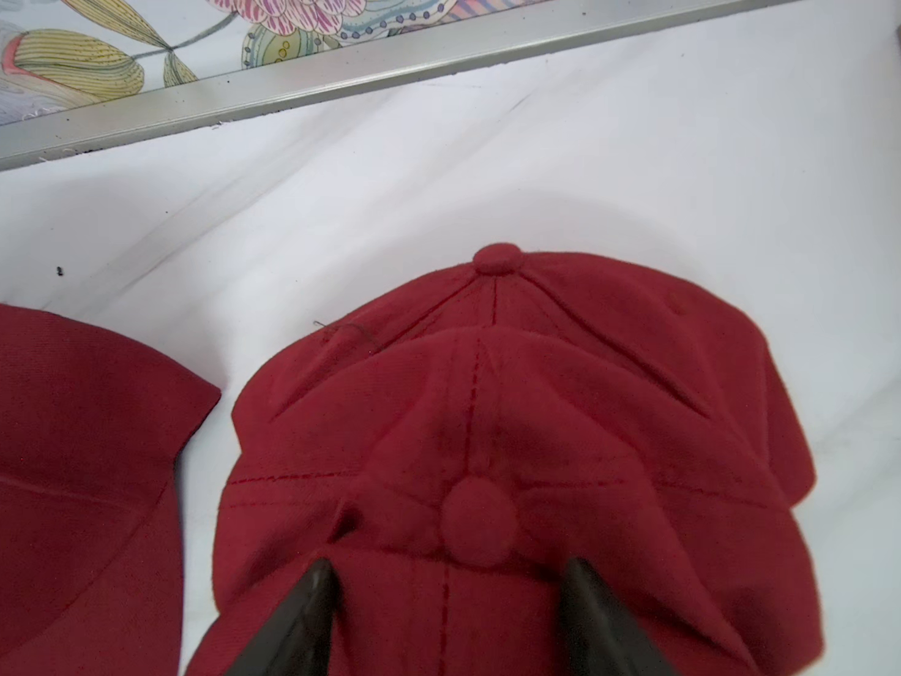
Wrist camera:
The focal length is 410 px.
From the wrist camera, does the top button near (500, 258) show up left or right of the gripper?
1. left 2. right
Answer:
2
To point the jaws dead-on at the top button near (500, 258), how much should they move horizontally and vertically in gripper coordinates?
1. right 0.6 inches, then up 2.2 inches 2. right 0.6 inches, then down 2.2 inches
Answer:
1
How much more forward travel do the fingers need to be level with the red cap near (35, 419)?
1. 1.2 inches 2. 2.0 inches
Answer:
2
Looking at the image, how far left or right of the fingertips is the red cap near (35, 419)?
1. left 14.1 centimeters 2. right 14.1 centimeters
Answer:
1
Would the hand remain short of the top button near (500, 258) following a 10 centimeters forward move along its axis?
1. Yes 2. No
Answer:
2
